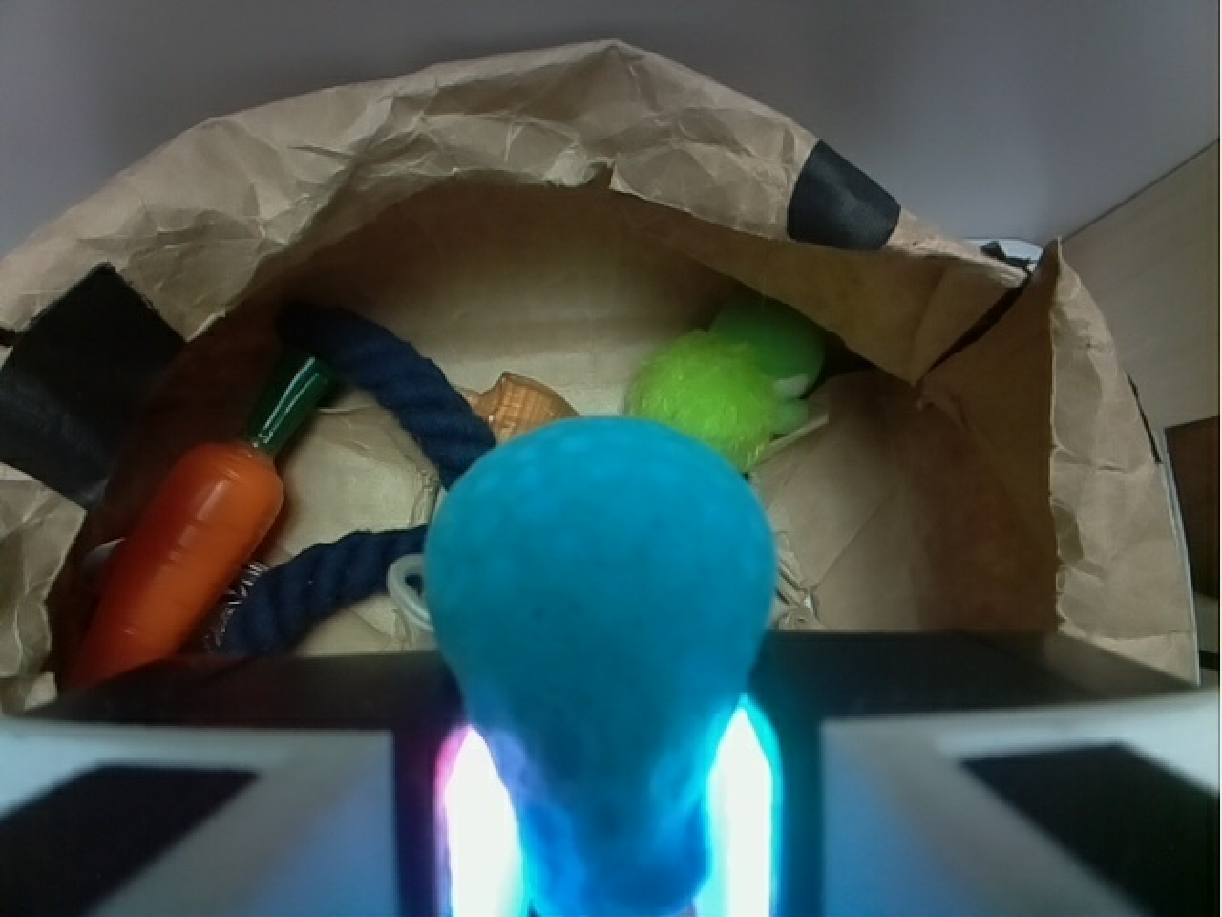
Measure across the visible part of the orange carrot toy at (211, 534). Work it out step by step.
Physical size ~ 2.9 cm
Edges: (154, 495), (247, 559)
Apparent size = sqrt((247 - 154)**2 + (559 - 495)**2) = 113 px
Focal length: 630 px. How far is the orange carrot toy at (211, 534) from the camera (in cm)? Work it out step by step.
Distance = focal length * physical size / apparent size = 630 * 2.9 / 113 = 16.2 cm
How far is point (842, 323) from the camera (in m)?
0.157
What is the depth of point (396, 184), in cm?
12.5
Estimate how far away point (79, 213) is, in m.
0.101
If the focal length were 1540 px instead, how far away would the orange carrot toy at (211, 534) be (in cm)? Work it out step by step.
Distance = focal length * physical size / apparent size = 1540 * 2.9 / 113 = 39.5 cm
